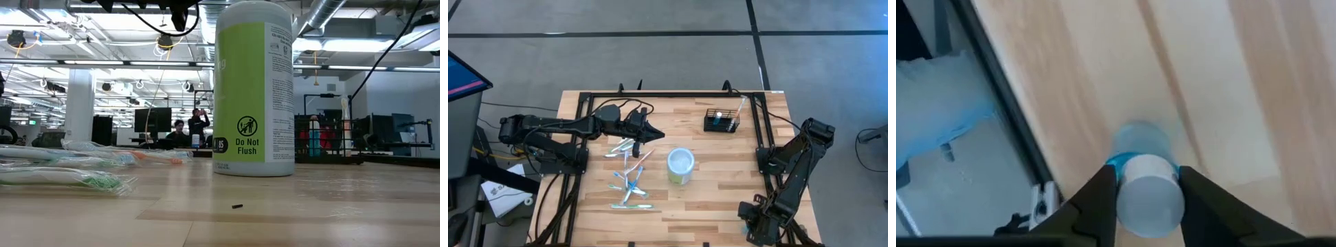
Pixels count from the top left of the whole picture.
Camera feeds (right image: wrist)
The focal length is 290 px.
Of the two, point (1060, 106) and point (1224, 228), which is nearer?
point (1224, 228)

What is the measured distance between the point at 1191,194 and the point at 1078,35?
0.124 metres

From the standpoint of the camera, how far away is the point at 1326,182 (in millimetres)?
159

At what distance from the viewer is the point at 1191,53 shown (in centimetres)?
16.0

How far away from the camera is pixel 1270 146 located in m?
0.162

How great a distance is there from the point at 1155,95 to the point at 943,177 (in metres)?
1.194

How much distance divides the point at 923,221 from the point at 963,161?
1.322 feet

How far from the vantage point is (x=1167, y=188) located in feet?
0.292

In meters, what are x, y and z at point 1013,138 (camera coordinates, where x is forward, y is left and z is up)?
(0.205, 0.072, -0.010)

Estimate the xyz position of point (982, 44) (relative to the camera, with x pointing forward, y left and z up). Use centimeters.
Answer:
(19.0, 8.7, 5.2)

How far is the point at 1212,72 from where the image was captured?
0.522ft

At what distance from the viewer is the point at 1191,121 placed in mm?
170

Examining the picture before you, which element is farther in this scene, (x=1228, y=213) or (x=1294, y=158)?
(x=1294, y=158)

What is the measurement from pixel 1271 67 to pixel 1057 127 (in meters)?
0.133

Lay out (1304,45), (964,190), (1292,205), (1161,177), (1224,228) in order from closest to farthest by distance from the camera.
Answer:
(1224,228) → (1161,177) → (1304,45) → (1292,205) → (964,190)

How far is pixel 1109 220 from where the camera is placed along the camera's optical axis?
7.7 cm

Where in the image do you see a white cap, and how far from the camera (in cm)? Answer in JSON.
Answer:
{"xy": [1143, 185], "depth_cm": 8.9}

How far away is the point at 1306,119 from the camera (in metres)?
0.153
